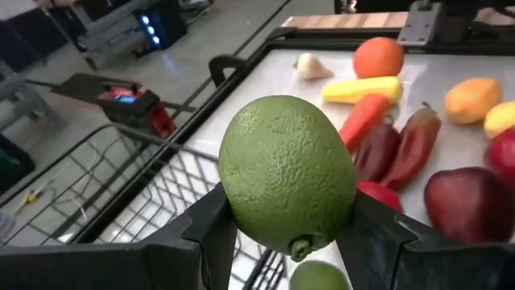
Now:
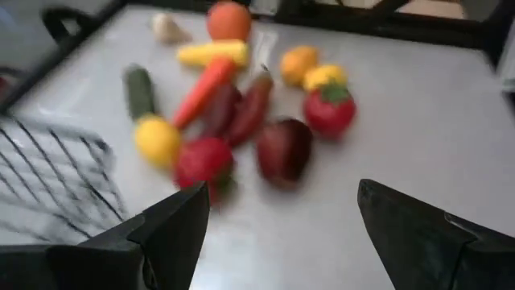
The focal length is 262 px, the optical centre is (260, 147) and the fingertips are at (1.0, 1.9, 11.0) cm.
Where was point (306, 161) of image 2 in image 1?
[510, 227]
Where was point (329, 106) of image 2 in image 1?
out of view
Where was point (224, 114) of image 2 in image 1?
[382, 157]
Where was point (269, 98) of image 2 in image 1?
[436, 140]
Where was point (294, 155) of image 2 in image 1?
[490, 216]
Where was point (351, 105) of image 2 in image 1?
out of view
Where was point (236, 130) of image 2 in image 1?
[396, 174]
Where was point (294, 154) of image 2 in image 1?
[490, 215]
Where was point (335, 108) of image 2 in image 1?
out of view
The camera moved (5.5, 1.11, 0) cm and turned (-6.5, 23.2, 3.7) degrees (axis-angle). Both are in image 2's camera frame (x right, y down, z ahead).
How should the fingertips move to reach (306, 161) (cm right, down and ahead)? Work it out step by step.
Same point in image 1: (510, 227)
Lens distortion: small
With the camera's turn undone = (510, 227) rotated by (6.5, -23.2, -3.7) degrees = (357, 172)
Disparity in x = 357 − 306 = 51 px
Pixels from centre = 357 − 260 = 97 px
Depth = (focal length × move right − pixels from centre × move ahead) ÷ disparity = (262 × 5.5 − 97 × 0) ÷ 51 = (1441 − 0) ÷ 51 = 1441 ÷ 51 = 28.3 cm
Right of the camera = (x − centre x) × depth ÷ focal length = (306 − 260) × 28.3 ÷ 262 = 5.0 cm
Down from the camera = (y − centre y) × depth ÷ focal length = (161 − 147) × 28.3 ÷ 262 = 1.5 cm
From the fingertips = (right, down, depth) − fingertips = (5.0, 1.5, 28.3) − (1.0, 1.9, 11.0) = (4.0, -0.4, 17.3) cm
Between the fingers? no
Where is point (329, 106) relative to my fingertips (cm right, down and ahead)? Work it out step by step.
Same point in image 1: out of view, so can't triangulate
Depth by eye ≈ 30.3 cm
Right of the camera = (x − centre x) × depth ÷ focal length = (329 − 260) × 30.3 ÷ 262 = 8.0 cm
Down from the camera = (y − centre y) × depth ÷ focal length = (106 − 147) × 30.3 ÷ 262 = -4.7 cm
From the fingertips = (right, down, depth) − fingertips = (8.0, -4.7, 30.3) − (1.0, 1.9, 11.0) = (7.0, -6.6, 19.3) cm
Between the fingers? no
